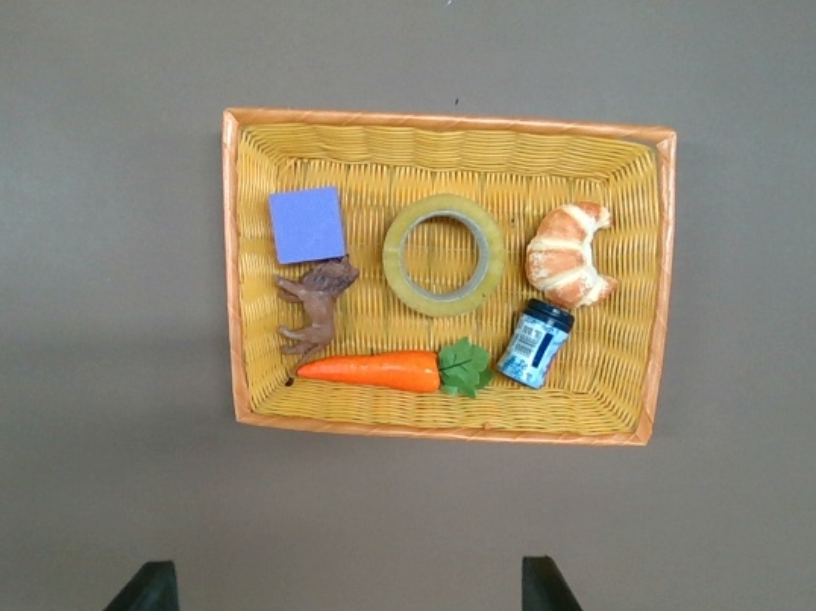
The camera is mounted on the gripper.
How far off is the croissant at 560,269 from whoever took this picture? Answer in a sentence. I'd say 539 mm.
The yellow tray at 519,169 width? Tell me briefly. Just about 396 mm.
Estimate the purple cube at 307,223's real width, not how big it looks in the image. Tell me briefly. About 58 mm, judging by the image.
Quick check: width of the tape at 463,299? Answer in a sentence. That'd be about 110 mm.
